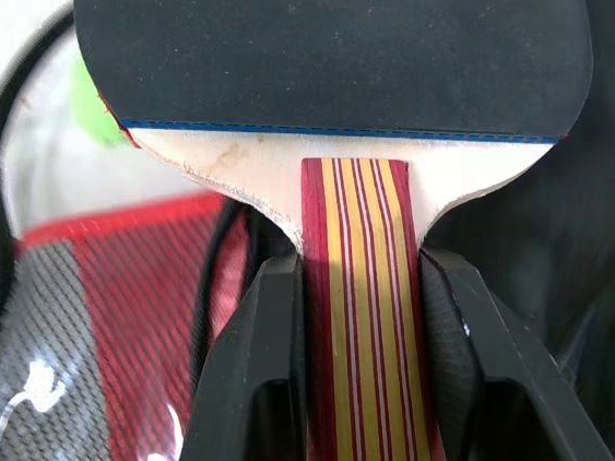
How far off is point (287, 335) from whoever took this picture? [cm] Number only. 6.6
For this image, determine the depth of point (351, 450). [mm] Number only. 73
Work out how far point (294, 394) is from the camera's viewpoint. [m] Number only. 0.062
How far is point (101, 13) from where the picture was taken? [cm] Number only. 10.5
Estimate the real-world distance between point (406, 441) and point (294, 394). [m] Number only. 0.026
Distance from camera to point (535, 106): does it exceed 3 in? yes
